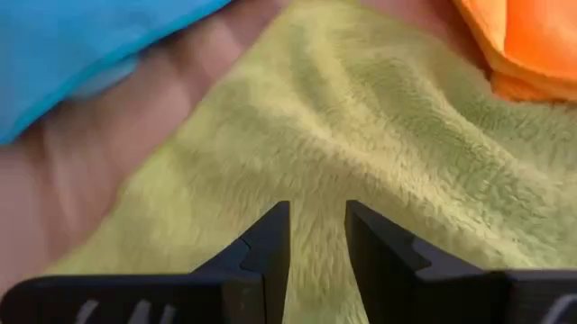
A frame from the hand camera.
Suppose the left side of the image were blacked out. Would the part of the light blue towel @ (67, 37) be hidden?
yes
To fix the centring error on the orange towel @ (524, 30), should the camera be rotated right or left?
right
